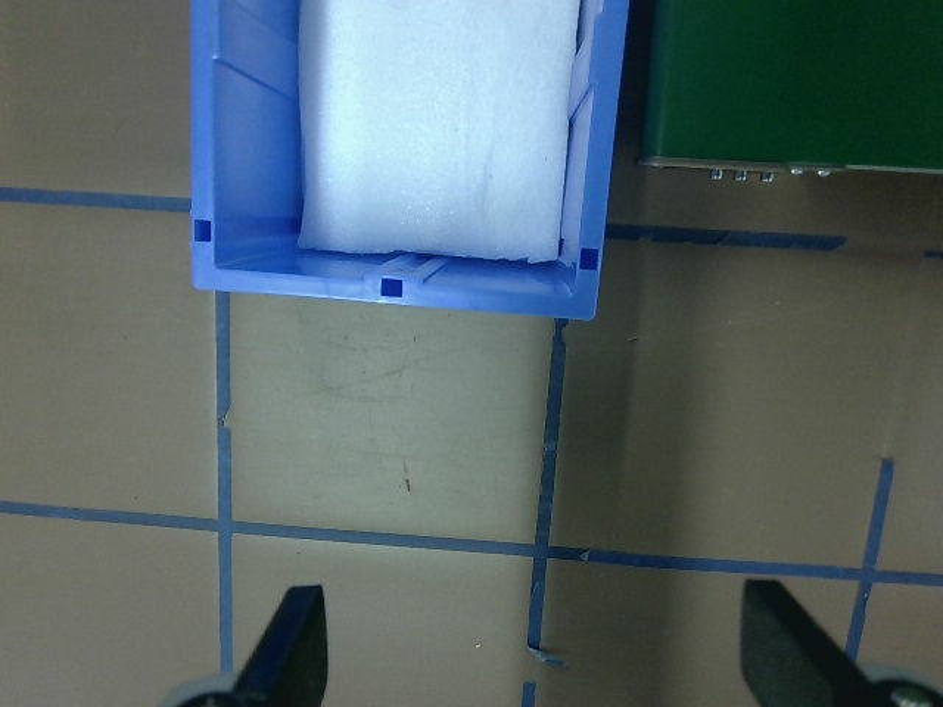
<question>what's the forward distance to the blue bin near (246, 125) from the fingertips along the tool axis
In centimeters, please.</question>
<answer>21.7 cm</answer>
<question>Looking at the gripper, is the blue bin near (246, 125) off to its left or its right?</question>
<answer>left</answer>
